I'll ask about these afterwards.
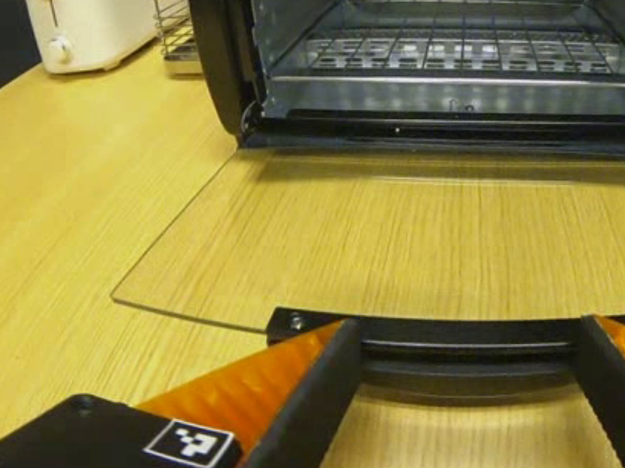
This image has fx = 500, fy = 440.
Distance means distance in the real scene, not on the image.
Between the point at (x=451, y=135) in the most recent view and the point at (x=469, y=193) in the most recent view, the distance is 0.039 m.
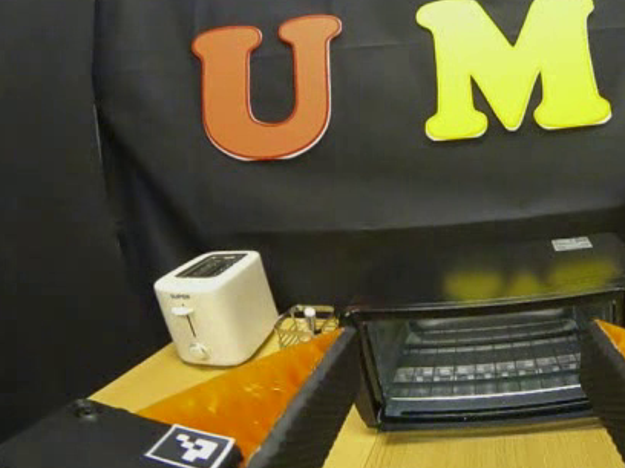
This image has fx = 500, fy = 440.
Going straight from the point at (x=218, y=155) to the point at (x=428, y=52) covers 0.435 m.
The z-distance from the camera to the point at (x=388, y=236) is 0.834 m.
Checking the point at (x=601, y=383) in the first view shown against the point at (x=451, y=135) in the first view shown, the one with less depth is the point at (x=601, y=383) in the first view shown.
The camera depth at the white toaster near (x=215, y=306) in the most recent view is 0.662 m.
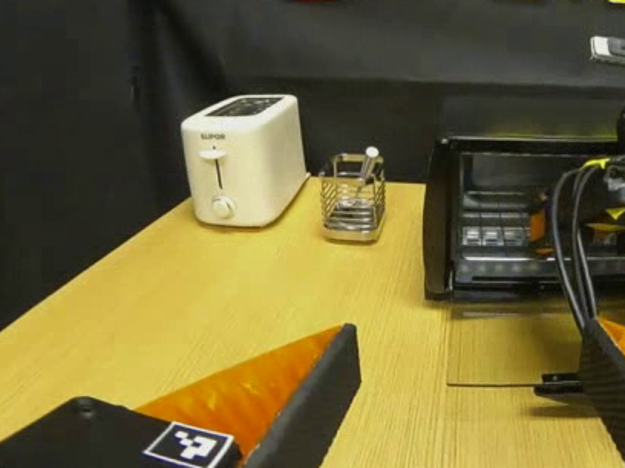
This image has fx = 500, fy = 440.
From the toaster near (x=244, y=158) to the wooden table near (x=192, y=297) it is 0.199 m.
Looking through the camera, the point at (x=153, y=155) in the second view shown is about 0.926 m away.
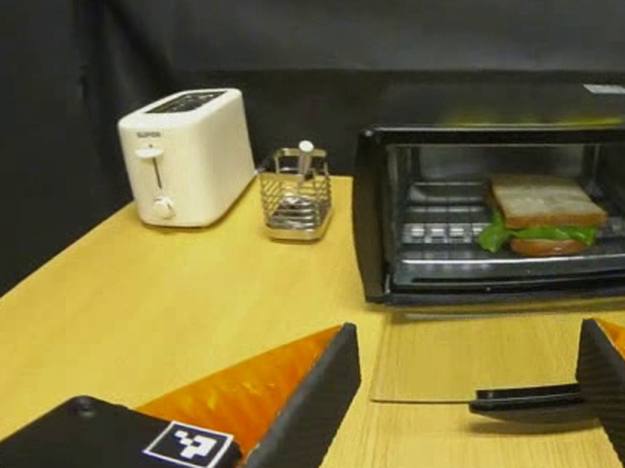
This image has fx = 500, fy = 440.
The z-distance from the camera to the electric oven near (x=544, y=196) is 0.428 m.
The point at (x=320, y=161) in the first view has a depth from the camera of 0.303 m.
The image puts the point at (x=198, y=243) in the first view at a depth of 0.263 m.
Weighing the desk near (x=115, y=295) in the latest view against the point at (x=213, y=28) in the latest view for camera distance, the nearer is the desk near (x=115, y=295) in the latest view.
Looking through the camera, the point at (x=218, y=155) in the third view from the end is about 0.894 m away.
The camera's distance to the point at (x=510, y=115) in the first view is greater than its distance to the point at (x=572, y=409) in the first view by 0.092 m.
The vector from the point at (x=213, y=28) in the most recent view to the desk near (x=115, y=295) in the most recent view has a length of 0.507 m.
